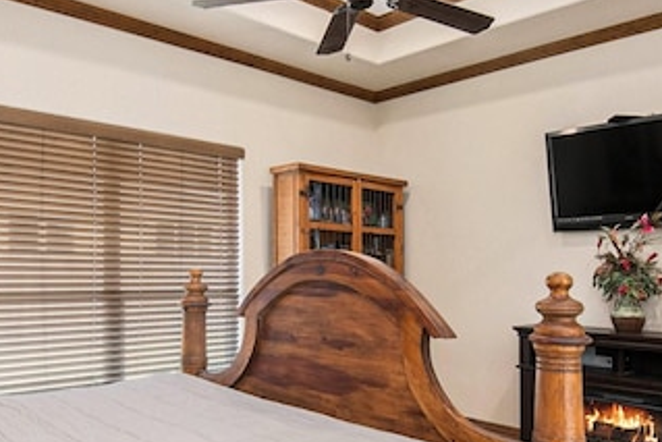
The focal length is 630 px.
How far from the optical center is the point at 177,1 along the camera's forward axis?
361cm

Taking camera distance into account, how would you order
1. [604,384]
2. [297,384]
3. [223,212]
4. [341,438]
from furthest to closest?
[223,212] > [604,384] > [297,384] > [341,438]

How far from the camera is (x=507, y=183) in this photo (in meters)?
4.46

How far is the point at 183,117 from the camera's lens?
13.4ft

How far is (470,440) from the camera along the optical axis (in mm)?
1749

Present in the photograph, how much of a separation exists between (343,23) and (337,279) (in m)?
1.17

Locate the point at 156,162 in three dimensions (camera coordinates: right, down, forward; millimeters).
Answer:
(-1065, -348, 3934)

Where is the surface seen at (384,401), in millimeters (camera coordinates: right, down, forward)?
(175, 586, 2007)

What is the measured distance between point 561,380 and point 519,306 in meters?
2.83

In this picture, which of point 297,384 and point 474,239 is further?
point 474,239

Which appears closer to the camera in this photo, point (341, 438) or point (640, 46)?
point (341, 438)

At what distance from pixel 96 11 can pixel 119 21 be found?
140 mm

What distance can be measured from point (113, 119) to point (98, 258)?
82 cm

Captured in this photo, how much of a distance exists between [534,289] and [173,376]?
2519 millimetres

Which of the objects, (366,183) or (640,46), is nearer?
(640,46)

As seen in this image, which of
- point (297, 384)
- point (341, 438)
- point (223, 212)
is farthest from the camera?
point (223, 212)

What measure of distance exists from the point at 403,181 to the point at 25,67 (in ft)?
8.96

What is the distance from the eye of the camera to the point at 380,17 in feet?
14.7

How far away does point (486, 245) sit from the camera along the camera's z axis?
455 centimetres

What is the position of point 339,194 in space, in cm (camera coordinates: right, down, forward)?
(6, -19, 459)

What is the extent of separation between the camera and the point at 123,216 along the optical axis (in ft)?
12.4

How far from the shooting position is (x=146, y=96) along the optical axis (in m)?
3.93

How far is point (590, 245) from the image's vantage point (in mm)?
3972
